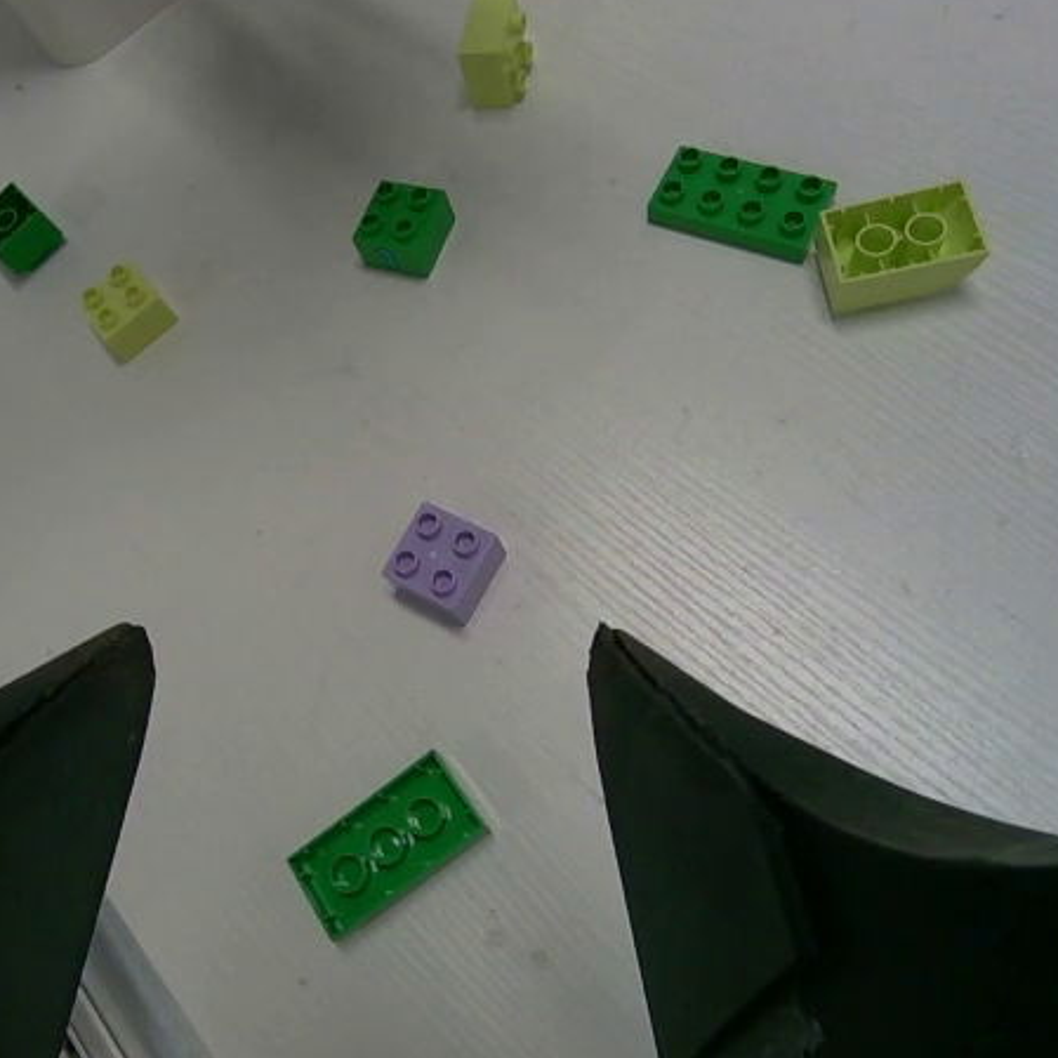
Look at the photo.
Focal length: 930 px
Operator: Where is the dark green lego near (745,203) relative to the lavender brick near (446,557) in the image, left or right? Answer in JSON.
Robot: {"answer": "right"}
Operator: Which way across the photo must the lavender brick near (446,557) be dragged so that it reaches the yellow-green lego near (896,248)? Answer right or left. Answer in JSON.
Robot: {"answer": "right"}
Operator: which way should the long green lego near (356,868) move sideways to be horizontally centered in the image? one word please. Answer in JSON.
Robot: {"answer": "right"}
Operator: Picture-wise, does getting the dark green lego near (745,203) to the lavender brick near (446,557) require moving it down or up? Answer in JSON.
Robot: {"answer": "down"}
Operator: Is the yellow-green lego near (896,248) broader than 6 cm? Answer in JSON.
Robot: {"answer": false}
